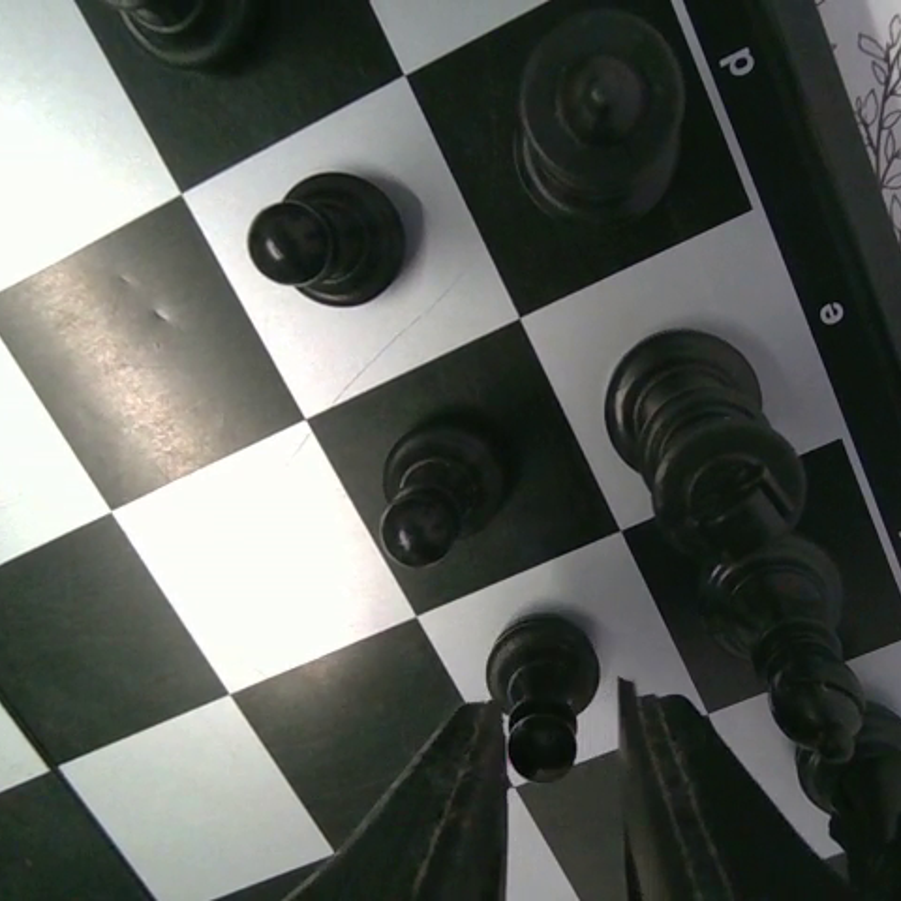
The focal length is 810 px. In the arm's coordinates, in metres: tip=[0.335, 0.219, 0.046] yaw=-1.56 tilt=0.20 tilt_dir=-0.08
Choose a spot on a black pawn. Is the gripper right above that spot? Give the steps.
Black pawn: pixel (545, 657)
Where the gripper would land: (579, 738)
Gap right in the image ≈ -0.004 m
Gap up in the image ≈ 0.004 m
Image right, in the arm's axes = (cos(yaw), sin(yaw)) = (cos(-1.56), sin(-1.56)) = (0.011, -1.000)
Image up, in the arm's axes = (-sin(yaw), cos(yaw)) = (1.000, 0.011)
Move = gap right · image right + gap up · image up = -0.004 · (0.011, -1.000) + 0.004 · (1.000, 0.011) = (0.004, 0.004) m
New position = tip + move = (0.335, 0.219) + (0.004, 0.004) = (0.339, 0.223) m
Length of the move = √(0.004² + 0.004²) = 0.006 m
Lined up (within 0.02 m)? 0.006 < 0.02, so yes
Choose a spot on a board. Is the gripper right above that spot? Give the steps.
Board: pixel (113, 665)
Where the gripper would land: (579, 738)
Gap right in the image ≈ -0.068 m
Gap up in the image ≈ 0.000 m
Image right, in the arm's axes = (cos(yaw), sin(yaw)) = (cos(-1.56), sin(-1.56)) = (0.011, -1.000)
Image up, in the arm's axes = (-sin(yaw), cos(yaw)) = (1.000, 0.011)
Move = gap right · image right + gap up · image up = -0.068 · (0.011, -1.000) + 0.000 · (1.000, 0.011) = (-0.001, 0.068) m
New position = tip + move = (0.335, 0.219) + (-0.001, 0.068) = (0.334, 0.287) m
Length of the move = √((-0.001)² + 0.068²) = 0.068 m
Lined up (within 0.02 m)? 0.068 ≥ 0.02, so no
